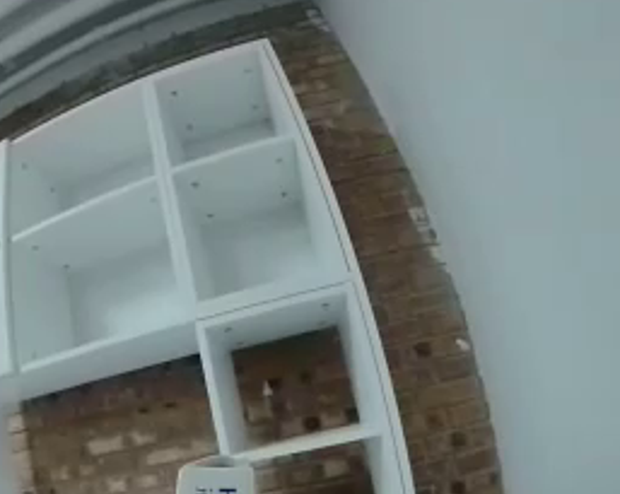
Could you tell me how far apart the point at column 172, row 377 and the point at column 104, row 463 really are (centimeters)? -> roughly 31.5 centimeters
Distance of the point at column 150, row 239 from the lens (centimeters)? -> roughly 91.6 centimeters
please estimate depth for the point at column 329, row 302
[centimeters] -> roughly 66.8 centimeters
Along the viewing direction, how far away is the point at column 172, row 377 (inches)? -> roughly 33.5 inches
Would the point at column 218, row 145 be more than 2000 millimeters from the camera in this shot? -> no
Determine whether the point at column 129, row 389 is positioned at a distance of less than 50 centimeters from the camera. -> no
